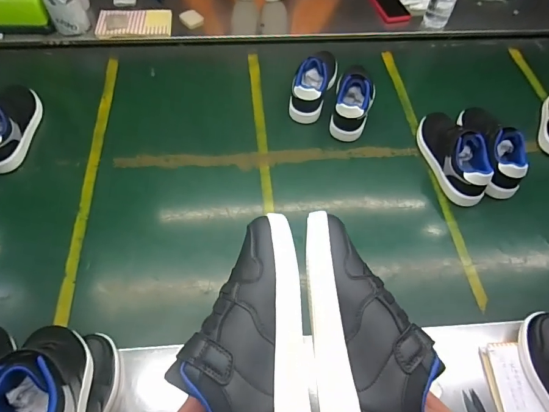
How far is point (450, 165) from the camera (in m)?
0.746
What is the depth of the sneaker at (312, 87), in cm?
89.0
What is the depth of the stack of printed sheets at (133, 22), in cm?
99.9
